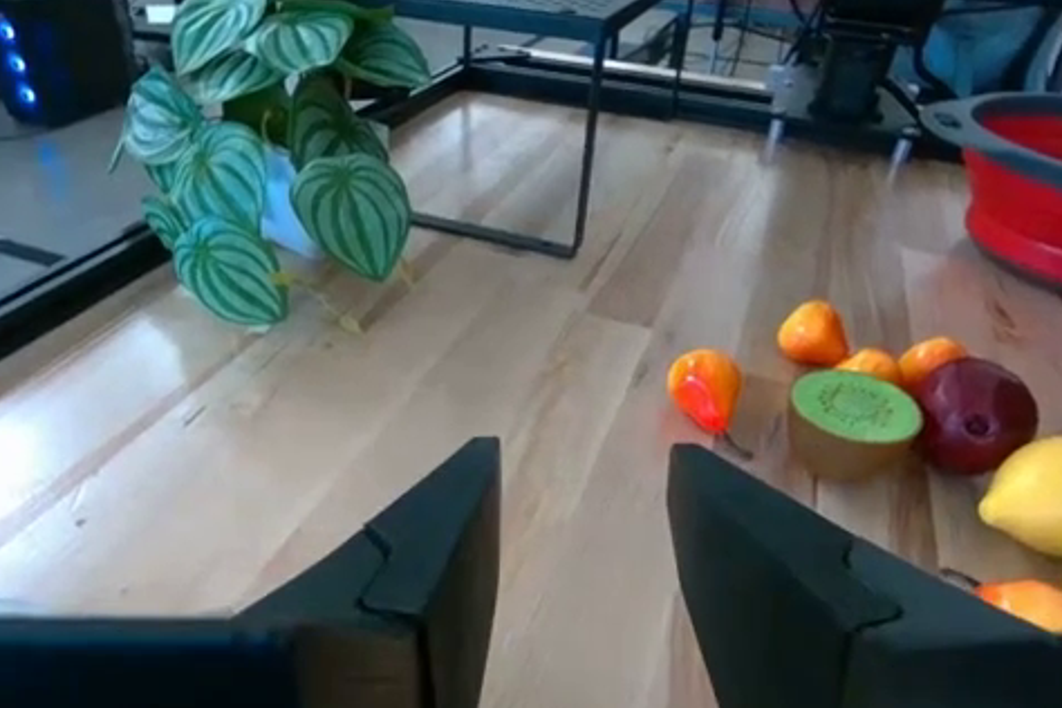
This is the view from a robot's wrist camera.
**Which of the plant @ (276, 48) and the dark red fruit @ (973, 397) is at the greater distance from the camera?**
The plant.

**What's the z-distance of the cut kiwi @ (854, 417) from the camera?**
Around 28.5 centimeters.

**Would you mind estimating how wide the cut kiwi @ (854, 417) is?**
Around 4.9 centimeters.

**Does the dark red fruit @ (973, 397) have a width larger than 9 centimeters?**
No.

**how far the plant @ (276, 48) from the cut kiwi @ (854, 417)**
Around 31.6 centimeters.

